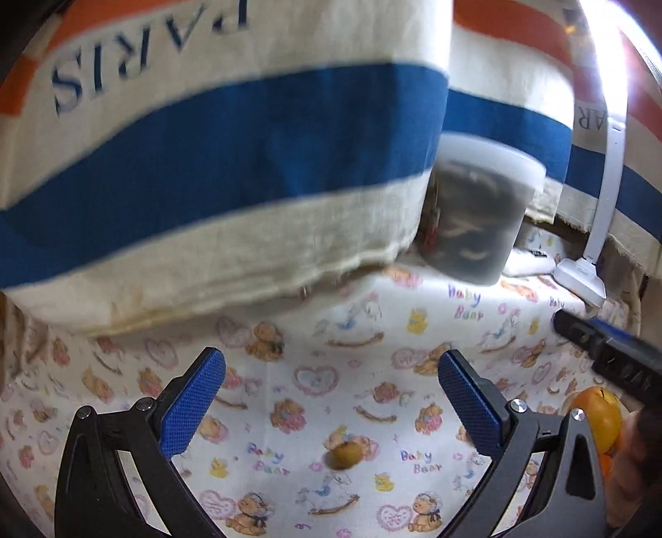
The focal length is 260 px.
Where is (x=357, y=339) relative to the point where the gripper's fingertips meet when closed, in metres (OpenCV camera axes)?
(0.020, 0.009, 0.041)

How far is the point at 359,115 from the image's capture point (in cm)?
9.8

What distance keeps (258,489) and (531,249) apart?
399mm

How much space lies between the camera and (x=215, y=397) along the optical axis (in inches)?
7.27

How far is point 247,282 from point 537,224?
378mm

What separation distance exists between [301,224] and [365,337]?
95mm

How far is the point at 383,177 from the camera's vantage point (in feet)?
0.371

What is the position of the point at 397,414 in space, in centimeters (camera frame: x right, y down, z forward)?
(6.2, 12.5, 20.2)

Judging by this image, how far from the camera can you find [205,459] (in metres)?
0.149

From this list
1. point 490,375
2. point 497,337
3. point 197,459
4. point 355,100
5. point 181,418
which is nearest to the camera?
point 181,418

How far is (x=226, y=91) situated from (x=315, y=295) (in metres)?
0.126

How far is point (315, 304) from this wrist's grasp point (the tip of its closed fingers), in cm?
3.6

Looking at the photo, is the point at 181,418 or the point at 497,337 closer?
the point at 181,418

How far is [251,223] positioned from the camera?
10.8 centimetres

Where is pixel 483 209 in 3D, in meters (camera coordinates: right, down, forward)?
(0.111, -0.048, 0.155)

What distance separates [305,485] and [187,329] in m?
0.152

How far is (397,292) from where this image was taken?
16.3 cm

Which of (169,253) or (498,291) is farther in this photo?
(498,291)

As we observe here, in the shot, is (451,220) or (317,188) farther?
(451,220)

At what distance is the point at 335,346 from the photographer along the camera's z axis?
0.578 feet

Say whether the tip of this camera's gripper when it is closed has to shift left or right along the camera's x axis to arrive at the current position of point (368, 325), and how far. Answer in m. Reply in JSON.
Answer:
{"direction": "right", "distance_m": 0.027}

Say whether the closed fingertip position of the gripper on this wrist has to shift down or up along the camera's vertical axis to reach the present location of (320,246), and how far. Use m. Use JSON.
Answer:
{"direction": "up", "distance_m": 0.049}

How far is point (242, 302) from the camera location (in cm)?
12.2

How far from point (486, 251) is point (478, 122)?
137mm

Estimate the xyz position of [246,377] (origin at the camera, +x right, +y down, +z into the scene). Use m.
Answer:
(-0.065, 0.080, 0.183)

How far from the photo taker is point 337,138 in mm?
102

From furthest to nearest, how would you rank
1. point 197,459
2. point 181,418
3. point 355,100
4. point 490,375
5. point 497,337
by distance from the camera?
point 490,375 > point 497,337 > point 197,459 > point 355,100 > point 181,418
